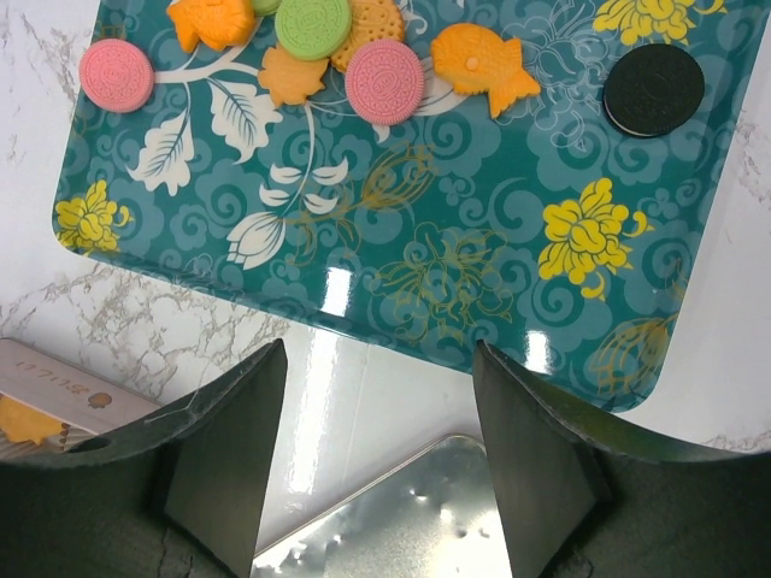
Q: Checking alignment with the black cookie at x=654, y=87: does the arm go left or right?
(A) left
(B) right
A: (B) right
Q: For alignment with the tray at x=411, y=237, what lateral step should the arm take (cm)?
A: right by 1.9cm
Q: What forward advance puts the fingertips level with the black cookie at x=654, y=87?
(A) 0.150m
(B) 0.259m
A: (A) 0.150m
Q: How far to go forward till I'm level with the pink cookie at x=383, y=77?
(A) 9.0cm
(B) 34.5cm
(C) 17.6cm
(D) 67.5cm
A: (C) 17.6cm
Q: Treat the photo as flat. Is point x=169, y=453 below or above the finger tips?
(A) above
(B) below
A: (B) below
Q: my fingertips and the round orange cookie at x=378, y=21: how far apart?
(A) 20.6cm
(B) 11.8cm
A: (A) 20.6cm
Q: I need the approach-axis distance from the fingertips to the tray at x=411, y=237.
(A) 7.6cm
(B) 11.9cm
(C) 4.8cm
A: (B) 11.9cm
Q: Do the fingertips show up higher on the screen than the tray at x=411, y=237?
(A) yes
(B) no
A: (B) no
